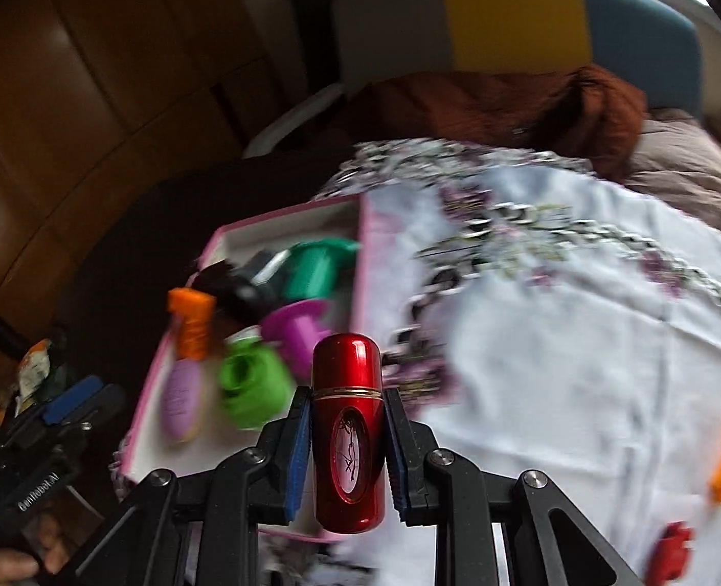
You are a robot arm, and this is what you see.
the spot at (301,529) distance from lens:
149 millimeters
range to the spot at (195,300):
240 millimeters
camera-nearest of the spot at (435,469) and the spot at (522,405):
The spot at (435,469)
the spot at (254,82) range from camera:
1066 millimeters
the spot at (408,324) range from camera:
238 millimeters
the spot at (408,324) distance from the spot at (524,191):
206 millimeters
